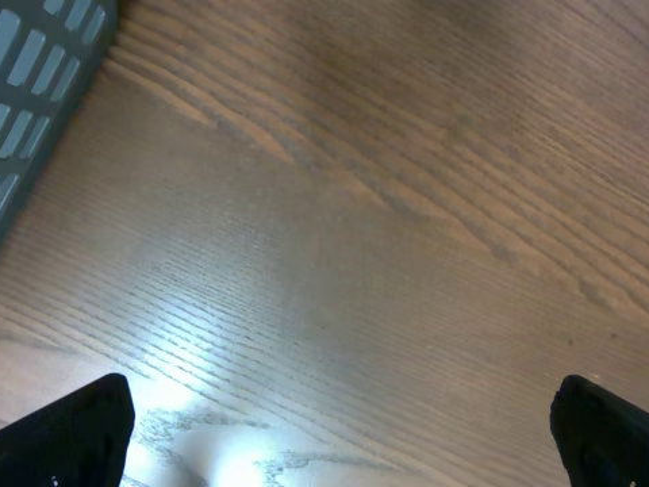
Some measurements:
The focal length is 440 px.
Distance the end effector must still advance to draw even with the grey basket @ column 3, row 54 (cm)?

12.6

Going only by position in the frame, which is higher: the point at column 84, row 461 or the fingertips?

the fingertips

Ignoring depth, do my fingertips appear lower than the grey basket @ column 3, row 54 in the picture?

yes

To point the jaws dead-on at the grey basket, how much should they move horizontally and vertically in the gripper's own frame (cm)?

14.0 to the left and 6.3 up

